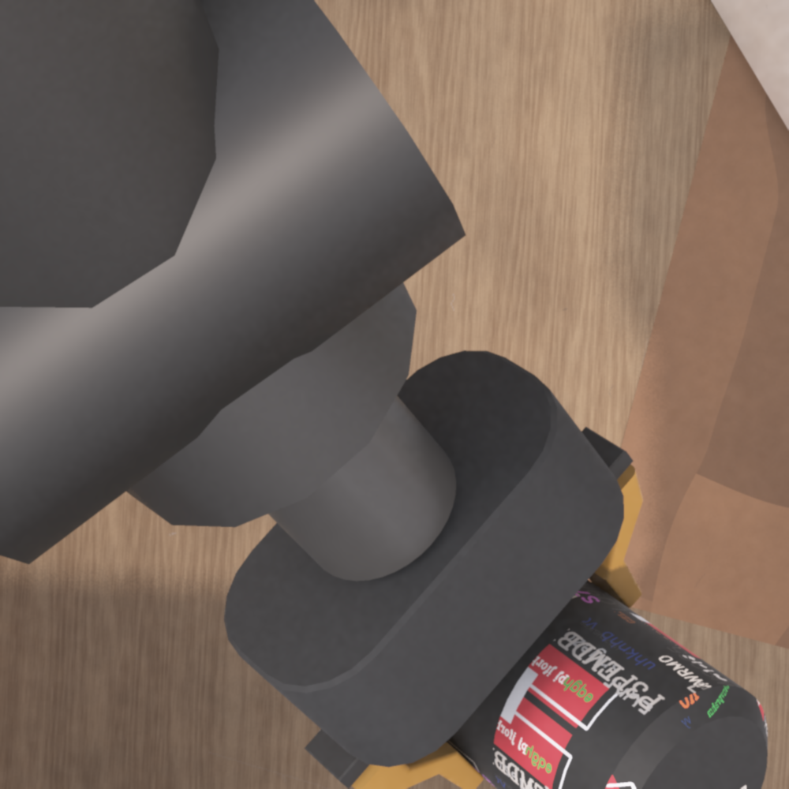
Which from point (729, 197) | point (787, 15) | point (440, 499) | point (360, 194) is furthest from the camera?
point (729, 197)

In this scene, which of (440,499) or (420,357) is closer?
(440,499)

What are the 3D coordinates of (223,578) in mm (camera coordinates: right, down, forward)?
(-70, 76, 835)

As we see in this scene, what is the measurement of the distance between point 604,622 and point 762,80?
334 millimetres

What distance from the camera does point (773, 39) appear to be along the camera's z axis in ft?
2.54

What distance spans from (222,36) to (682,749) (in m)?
0.25

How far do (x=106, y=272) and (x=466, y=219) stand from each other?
0.46 meters

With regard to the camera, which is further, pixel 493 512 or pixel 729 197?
pixel 729 197

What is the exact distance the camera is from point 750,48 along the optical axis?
0.81 m

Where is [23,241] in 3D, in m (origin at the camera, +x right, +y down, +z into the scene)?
(-0.066, -0.027, 0.358)

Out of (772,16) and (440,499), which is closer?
(440,499)

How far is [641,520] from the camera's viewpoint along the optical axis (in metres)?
0.83

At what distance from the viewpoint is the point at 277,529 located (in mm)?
544

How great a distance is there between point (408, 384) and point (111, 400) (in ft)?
0.53

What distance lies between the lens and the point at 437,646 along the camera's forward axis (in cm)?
51.6

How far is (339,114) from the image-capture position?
388mm

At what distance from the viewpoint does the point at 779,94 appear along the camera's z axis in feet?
2.67

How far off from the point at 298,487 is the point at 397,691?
86mm

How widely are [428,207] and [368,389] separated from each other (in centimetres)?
5.8

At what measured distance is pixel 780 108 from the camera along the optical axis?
0.82 m

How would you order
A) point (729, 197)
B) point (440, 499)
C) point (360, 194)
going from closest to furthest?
1. point (360, 194)
2. point (440, 499)
3. point (729, 197)

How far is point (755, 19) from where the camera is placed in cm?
78.3

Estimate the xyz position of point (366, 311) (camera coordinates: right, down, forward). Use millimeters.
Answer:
(-6, -18, 448)
